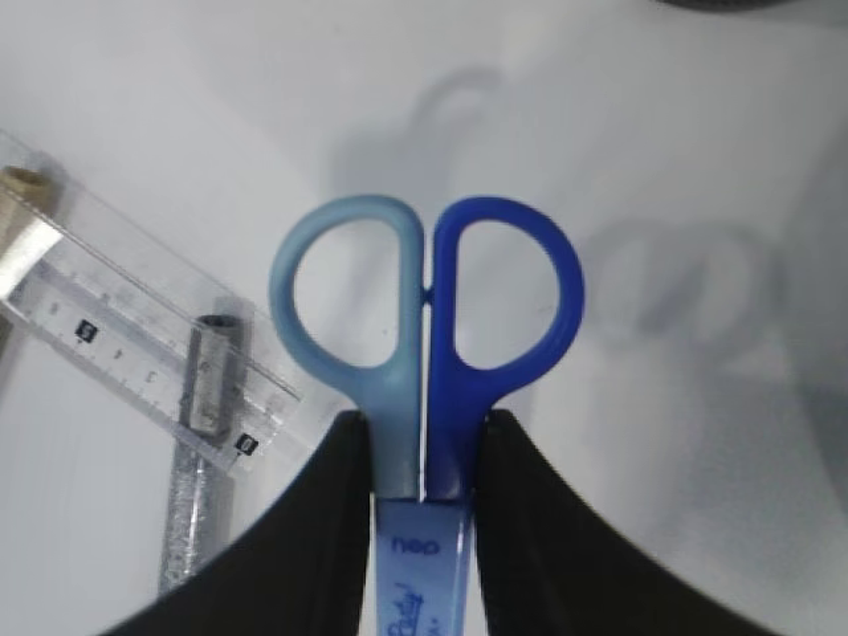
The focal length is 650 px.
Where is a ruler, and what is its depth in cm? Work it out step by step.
Location: (93, 285)
Edge pixels: (105, 386), (191, 265)
Apparent size = √((191 - 105)² + (386 - 265)²) = 148 px
Physical size ≈ 4.3 cm
Distance from the camera = focal length × physical size / apparent size = 650 × 4.3 / 148 = 18.9 cm
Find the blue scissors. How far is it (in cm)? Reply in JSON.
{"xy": [422, 526], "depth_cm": 11.4}
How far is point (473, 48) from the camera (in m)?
0.15
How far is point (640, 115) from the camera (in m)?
0.15
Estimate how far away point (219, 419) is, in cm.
17.0
